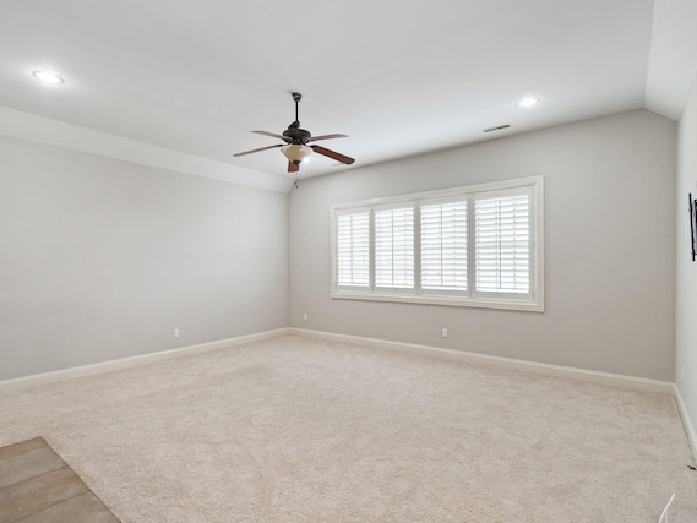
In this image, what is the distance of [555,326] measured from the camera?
4691 millimetres

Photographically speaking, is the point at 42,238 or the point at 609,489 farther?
the point at 42,238

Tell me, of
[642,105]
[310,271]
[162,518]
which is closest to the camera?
[162,518]

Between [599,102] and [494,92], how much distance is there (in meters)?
1.17

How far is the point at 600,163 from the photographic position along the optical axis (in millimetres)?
4418

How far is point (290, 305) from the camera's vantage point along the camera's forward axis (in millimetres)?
7381

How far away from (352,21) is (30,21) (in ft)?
7.07

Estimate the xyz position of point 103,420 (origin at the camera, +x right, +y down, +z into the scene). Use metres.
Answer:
(-2.11, 1.37, 3.24)

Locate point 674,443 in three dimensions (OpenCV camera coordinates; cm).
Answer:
(239, 134, 296)

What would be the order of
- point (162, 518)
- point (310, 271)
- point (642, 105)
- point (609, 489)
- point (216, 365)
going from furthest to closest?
point (310, 271) → point (216, 365) → point (642, 105) → point (609, 489) → point (162, 518)

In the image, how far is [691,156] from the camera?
3.22m

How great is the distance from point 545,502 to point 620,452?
40.0 inches

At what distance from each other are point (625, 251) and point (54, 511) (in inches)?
209

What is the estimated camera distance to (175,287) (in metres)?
5.56

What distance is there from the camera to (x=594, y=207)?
14.6ft

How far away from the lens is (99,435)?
2953 millimetres

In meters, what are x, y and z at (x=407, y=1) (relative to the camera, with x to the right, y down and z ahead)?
(0.36, -1.63, 2.44)

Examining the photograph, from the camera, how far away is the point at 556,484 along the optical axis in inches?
94.8

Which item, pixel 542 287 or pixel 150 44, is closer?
pixel 150 44

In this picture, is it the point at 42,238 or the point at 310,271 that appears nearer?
the point at 42,238

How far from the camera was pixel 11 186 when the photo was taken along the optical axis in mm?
4038

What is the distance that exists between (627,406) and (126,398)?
15.9 feet

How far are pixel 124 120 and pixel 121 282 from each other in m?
2.05
